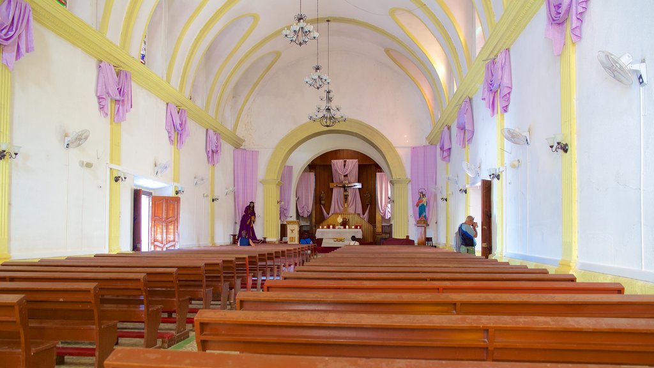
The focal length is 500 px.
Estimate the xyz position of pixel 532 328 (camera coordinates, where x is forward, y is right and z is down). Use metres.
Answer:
(1.90, 0.78, 0.55)

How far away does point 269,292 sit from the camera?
9.52 feet

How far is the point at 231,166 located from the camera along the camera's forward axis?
62.6ft

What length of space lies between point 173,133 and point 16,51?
249 inches

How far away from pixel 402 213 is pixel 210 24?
9846 mm

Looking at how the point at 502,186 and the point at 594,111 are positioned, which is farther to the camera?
the point at 502,186

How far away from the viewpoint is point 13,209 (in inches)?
297

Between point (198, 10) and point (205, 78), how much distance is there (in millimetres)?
3537

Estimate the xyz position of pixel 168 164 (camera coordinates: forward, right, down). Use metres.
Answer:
(13.45, -4.23, -0.52)

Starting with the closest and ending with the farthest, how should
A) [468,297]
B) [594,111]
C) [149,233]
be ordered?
[468,297]
[594,111]
[149,233]

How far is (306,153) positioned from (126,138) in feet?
45.2

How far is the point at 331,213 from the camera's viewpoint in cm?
2830

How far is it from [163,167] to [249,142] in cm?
725

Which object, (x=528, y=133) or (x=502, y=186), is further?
(x=502, y=186)

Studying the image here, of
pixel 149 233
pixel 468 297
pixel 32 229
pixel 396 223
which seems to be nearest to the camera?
pixel 468 297

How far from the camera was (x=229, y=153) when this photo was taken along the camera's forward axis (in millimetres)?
18922

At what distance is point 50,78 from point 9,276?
5228 millimetres

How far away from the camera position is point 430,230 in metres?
18.2

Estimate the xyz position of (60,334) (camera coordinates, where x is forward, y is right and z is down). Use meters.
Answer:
(3.53, -1.87, 1.06)

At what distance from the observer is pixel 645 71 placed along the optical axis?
15.1 feet

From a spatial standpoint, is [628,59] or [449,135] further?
[449,135]

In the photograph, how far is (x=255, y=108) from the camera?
19828mm

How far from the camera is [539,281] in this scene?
165 inches
